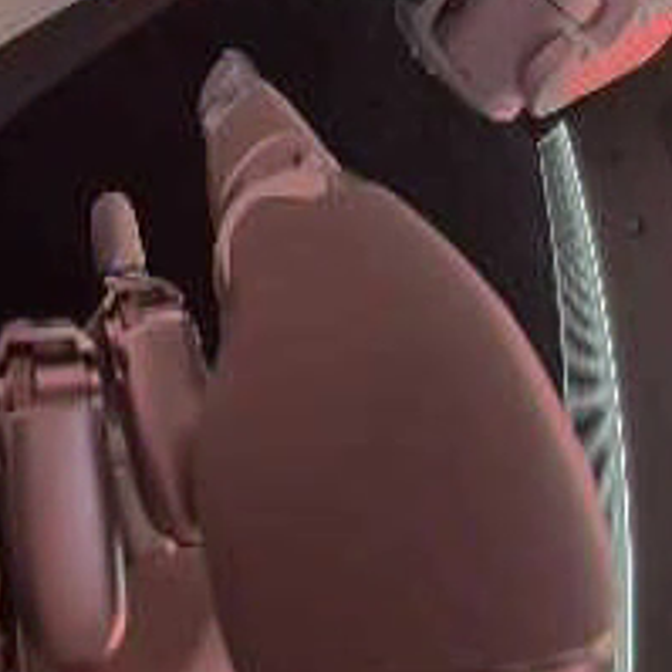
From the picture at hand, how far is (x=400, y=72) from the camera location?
1.564 metres

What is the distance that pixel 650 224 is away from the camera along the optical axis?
1.613 metres

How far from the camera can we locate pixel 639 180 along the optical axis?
1.739 metres

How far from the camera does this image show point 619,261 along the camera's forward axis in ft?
5.453

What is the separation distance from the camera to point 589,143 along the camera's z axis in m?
2.061

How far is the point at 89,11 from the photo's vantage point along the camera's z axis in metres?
0.270

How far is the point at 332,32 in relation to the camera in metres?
1.328

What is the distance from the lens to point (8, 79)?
22.8 centimetres
